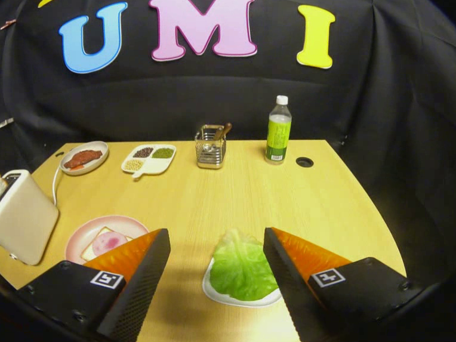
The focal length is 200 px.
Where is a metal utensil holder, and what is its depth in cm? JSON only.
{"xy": [210, 147], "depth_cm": 52.7}
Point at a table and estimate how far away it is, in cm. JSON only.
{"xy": [221, 193], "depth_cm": 46.0}
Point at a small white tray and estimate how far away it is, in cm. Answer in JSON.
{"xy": [215, 292], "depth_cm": 22.0}
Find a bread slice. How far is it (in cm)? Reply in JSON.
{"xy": [93, 250], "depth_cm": 26.7}
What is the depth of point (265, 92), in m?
0.666
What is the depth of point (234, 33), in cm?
52.9
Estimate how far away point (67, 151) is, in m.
0.694
